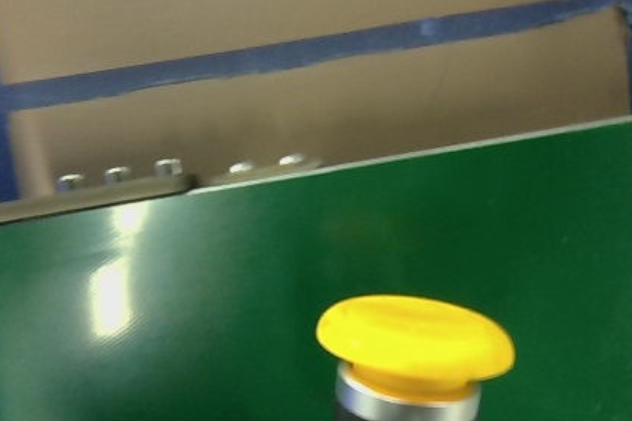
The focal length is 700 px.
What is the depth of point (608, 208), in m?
0.212
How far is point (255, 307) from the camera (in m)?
0.213
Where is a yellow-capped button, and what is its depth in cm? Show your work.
Location: (413, 349)
Endpoints: (318, 339), (513, 359)
Size in the image = sqrt((513 - 318)^2 + (359 - 339)^2) = 196 px
Real size: about 3.7 cm
Distance from the camera = focal length * real size / size in the image = 700 * 3.7 / 196 = 13.2 cm
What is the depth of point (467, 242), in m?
0.213
